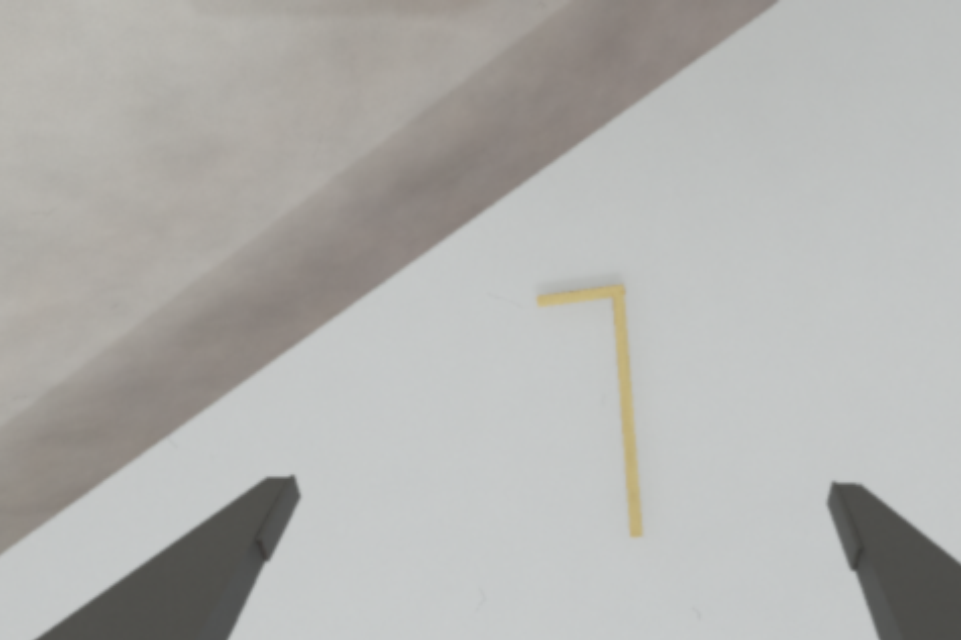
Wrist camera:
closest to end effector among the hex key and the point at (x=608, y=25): The hex key.
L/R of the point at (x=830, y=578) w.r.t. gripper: Right.
